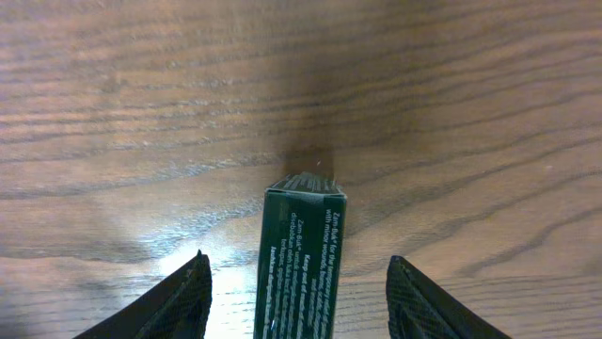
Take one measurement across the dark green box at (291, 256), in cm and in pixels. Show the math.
True span: about 2.3 cm
Edge pixels: (260, 253), (340, 261)
Span in the image = sqrt((340 - 260)^2 + (261 - 253)^2) = 80 px
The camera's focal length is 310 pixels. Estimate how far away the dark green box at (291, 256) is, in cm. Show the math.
Distance from the camera = focal length * true span / span in the image = 310 * 2.3 / 80 = 8.9 cm
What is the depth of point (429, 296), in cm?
6.8
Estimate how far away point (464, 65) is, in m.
0.15
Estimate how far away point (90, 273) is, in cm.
15.2
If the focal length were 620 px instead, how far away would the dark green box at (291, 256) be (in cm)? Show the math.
Distance from the camera = focal length * true span / span in the image = 620 * 2.3 / 80 = 17.8 cm
